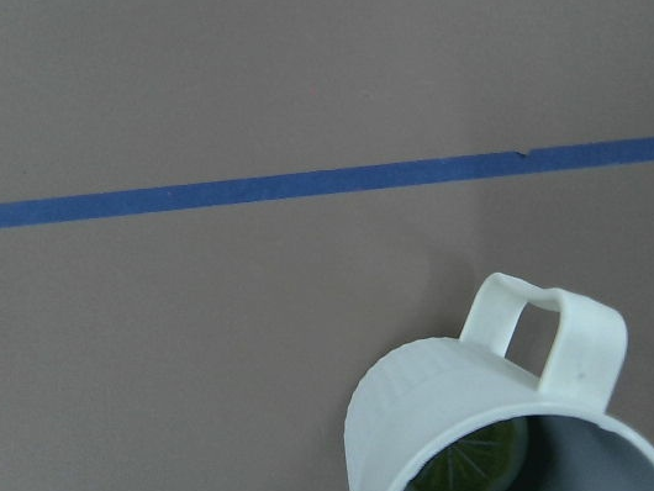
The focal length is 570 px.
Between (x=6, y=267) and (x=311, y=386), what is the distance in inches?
5.26

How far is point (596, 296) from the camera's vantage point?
239 mm

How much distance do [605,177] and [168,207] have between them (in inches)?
7.13

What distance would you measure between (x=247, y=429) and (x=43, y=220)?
119 millimetres

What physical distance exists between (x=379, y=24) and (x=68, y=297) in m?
0.170

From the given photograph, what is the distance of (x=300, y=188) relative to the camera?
0.236 metres

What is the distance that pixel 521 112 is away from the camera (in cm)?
23.7

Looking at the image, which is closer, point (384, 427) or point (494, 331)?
point (384, 427)

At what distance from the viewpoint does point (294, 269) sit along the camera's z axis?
0.236 m

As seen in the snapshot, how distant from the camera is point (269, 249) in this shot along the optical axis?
0.774ft

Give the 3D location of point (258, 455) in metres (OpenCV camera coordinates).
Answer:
(-0.028, 0.086, 0.237)

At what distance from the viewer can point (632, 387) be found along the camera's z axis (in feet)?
0.786

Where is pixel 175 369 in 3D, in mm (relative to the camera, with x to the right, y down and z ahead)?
(-62, 51, 236)

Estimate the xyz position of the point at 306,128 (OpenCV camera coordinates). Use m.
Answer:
(-0.008, -0.048, 0.236)

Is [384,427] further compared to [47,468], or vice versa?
[47,468]

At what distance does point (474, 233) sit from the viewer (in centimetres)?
23.8

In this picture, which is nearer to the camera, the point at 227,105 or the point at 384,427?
the point at 384,427

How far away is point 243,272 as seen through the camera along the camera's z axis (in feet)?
0.774

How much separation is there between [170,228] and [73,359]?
6.6 cm

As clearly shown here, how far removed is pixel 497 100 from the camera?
23.7cm

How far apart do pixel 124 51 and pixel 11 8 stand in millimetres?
49
